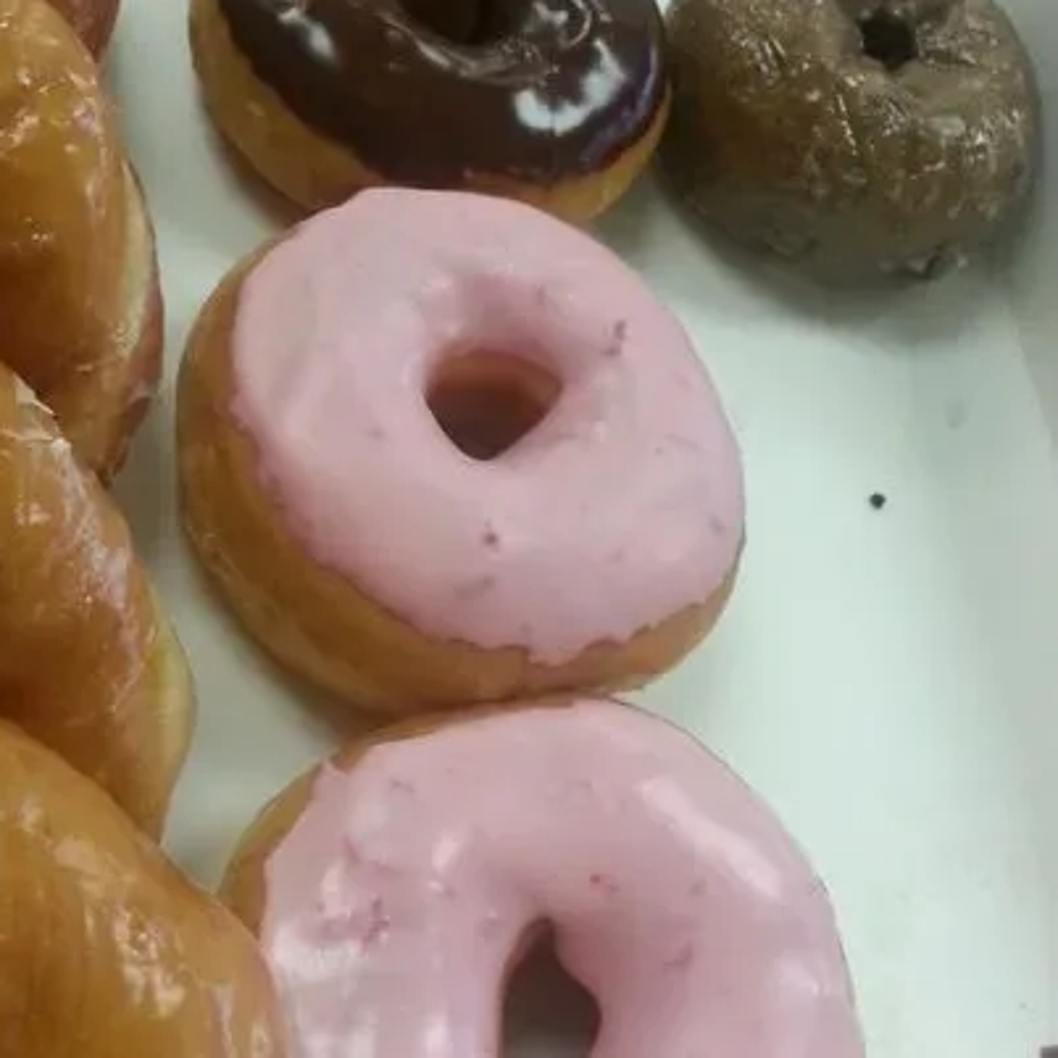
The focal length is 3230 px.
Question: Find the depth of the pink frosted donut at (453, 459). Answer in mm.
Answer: 525 mm

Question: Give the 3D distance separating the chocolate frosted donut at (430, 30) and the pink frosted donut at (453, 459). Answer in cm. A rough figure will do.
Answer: 10 cm

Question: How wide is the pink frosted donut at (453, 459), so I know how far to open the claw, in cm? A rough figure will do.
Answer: 10 cm

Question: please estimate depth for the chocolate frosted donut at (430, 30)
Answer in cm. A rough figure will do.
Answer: 59 cm

